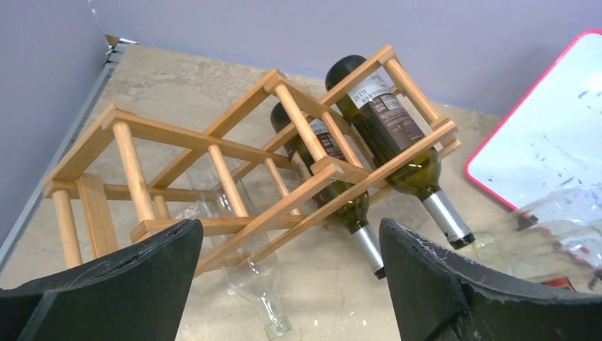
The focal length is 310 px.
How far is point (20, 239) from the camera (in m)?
0.407
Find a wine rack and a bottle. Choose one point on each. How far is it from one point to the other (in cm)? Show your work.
Wine rack: pixel (69, 184), depth ≈ 29.3 cm
Bottle: pixel (370, 108), depth ≈ 39.3 cm
Gap in the image plane ≈ 32.7 cm
Depth gap = 39.3 - 29.3 = 10.0 cm
Total distance = sqrt(gap in the image plane^2 + depth gap^2) = sqrt(32.7^2 + 10.0^2) = 34.2 cm
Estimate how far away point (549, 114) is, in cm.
51.5
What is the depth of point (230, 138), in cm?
54.3
